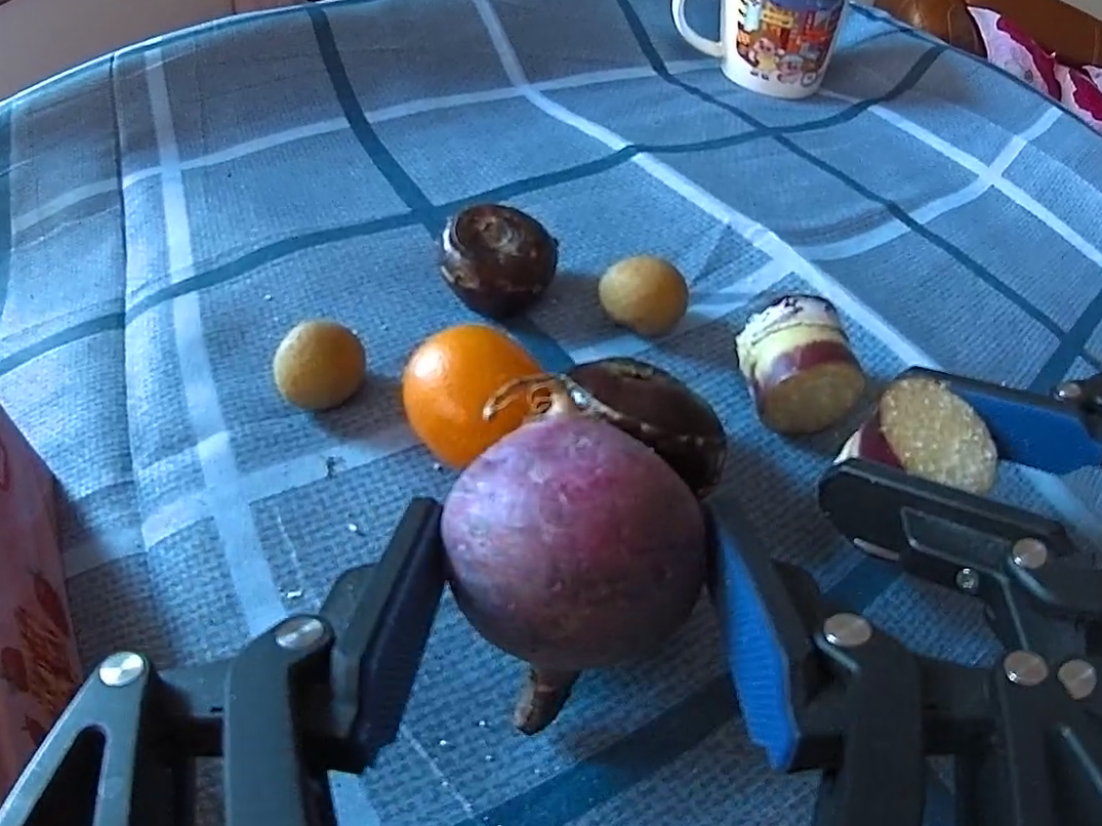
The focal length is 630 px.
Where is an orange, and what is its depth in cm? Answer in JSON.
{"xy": [463, 365], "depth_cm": 15.1}
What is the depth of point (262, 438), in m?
0.162
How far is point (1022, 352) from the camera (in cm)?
21.3
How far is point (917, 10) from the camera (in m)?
1.889
